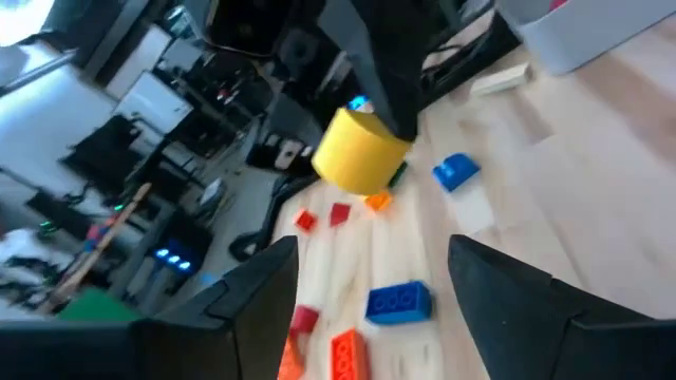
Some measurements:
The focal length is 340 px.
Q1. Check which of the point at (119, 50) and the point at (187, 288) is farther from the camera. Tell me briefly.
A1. It's the point at (119, 50).

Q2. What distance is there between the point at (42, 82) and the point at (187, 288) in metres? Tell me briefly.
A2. Best guess: 3.64 m.

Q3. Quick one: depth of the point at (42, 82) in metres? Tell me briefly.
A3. Maybe 4.58 m.

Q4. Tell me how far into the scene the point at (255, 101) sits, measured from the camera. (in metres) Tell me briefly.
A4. Depth: 5.36 m.

